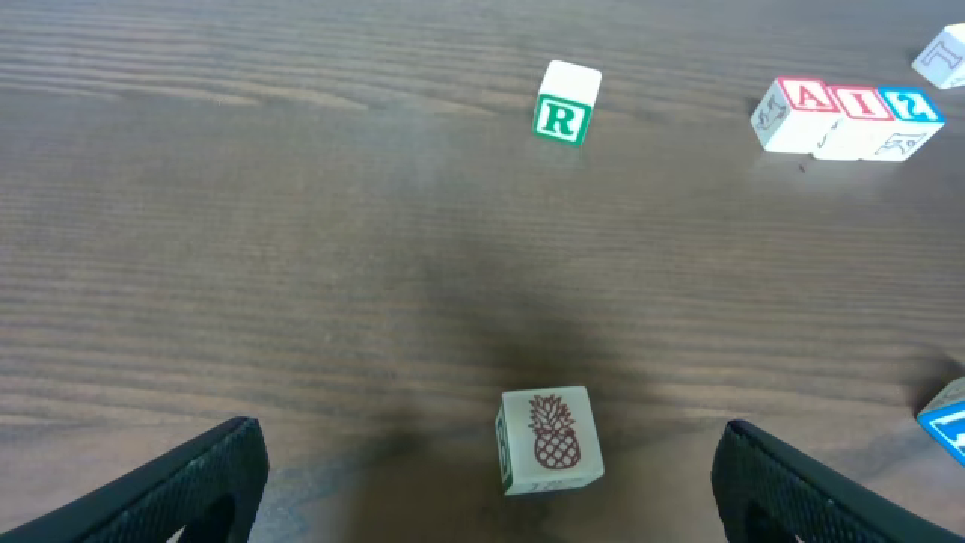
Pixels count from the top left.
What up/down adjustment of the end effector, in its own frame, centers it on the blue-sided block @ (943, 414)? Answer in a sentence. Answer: The gripper's vertical error to the blue-sided block @ (943, 414), expressed in its own frame, is 6.4 centimetres down.
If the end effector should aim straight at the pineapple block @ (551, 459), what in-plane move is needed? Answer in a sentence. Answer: The lateral and vertical move bringing the gripper in line with the pineapple block @ (551, 459) is 2.1 centimetres to the right and 5.0 centimetres down.
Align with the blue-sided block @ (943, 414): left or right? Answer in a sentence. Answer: Compared with the jaws, the blue-sided block @ (943, 414) is off to the right.
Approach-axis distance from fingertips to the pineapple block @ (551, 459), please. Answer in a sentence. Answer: Along where the gripper points, the separation between its tips and the pineapple block @ (551, 459) is 4.3 centimetres.
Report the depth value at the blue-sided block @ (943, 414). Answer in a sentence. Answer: The depth at the blue-sided block @ (943, 414) is 19.4 centimetres.
